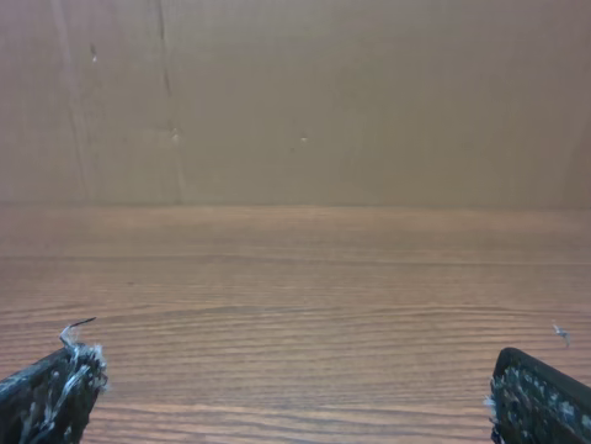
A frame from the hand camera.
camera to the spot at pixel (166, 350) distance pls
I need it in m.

~0.349 metres

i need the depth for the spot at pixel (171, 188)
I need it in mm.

~624 millimetres

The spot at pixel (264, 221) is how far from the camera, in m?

~0.572 metres

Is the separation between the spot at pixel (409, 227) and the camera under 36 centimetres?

nope

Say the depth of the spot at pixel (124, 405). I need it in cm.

~29.9 centimetres

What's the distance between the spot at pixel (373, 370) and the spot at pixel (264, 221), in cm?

~29.5 centimetres

